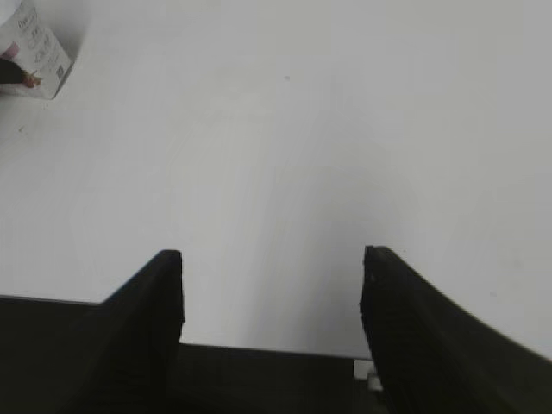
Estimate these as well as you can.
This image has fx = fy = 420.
Q1. What is the depth gap between the gripper fingertips and the bottle at (34,48), along the approach direction only? Round it.
A1. 12 inches forward.

Q2. Horizontal alignment with the bottle at (34,48) requires moving which way, left or right?
A2. I'd say left.

